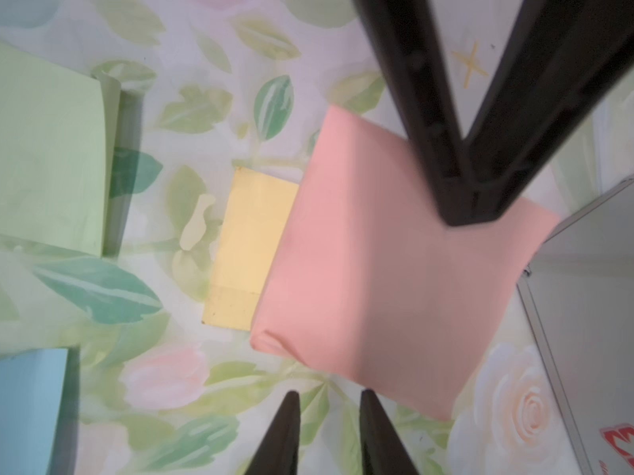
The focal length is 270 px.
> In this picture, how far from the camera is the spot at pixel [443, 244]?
The range from the camera to the spot at pixel [443, 244] is 3.2 inches.
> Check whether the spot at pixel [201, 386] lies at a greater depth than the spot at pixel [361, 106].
Nope.
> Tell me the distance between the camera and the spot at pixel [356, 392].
The range from the camera to the spot at pixel [356, 392] is 6.2 inches.
